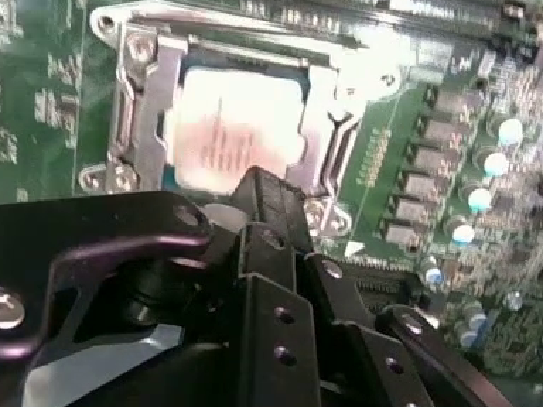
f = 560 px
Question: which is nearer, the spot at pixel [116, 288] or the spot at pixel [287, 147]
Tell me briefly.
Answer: The spot at pixel [116, 288] is nearer.

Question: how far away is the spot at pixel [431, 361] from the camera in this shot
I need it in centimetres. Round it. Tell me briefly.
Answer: Close to 11 centimetres.

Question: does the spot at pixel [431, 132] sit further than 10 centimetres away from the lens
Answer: yep

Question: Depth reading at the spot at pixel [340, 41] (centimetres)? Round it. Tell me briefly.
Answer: I'd estimate 19 centimetres.

